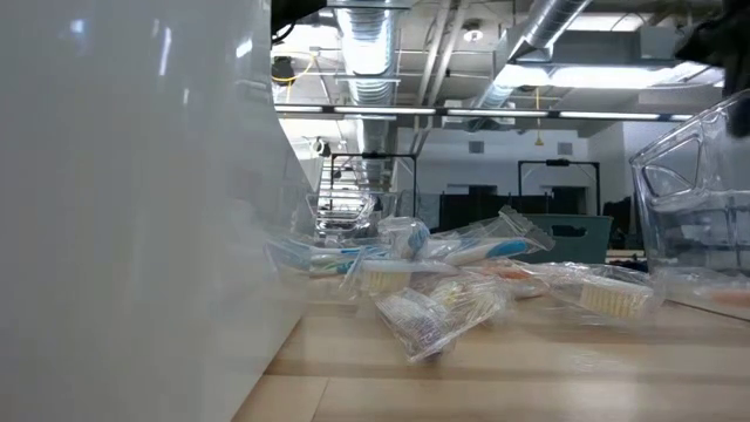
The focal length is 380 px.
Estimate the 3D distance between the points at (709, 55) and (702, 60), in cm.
0.6
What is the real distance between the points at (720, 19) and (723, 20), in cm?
0.3
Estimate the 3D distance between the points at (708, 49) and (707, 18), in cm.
3.8
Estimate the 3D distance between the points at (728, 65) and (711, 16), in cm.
5.3
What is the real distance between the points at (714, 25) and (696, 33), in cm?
1.5
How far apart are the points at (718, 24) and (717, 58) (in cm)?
3.7
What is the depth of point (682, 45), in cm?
31.3
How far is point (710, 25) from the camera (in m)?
0.30
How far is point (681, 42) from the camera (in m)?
0.32
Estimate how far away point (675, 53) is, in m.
0.32
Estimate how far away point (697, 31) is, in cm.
29.5
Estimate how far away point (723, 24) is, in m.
0.29
